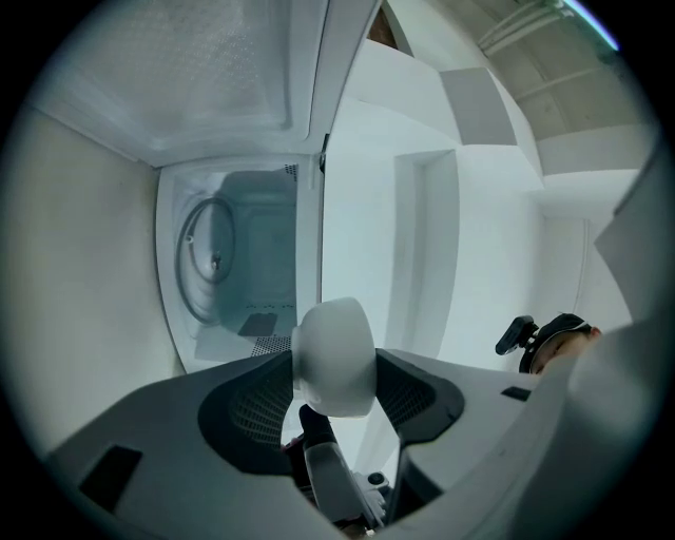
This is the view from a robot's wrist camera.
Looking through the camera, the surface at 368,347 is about 9 centimetres away.
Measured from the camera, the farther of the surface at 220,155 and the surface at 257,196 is the surface at 257,196.
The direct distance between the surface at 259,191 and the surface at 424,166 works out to 59 centimetres.
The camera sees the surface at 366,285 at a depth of 54 centimetres.
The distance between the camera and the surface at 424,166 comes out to 51 centimetres.
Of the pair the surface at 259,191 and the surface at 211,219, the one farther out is the surface at 259,191.
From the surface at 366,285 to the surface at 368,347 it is 46 centimetres.
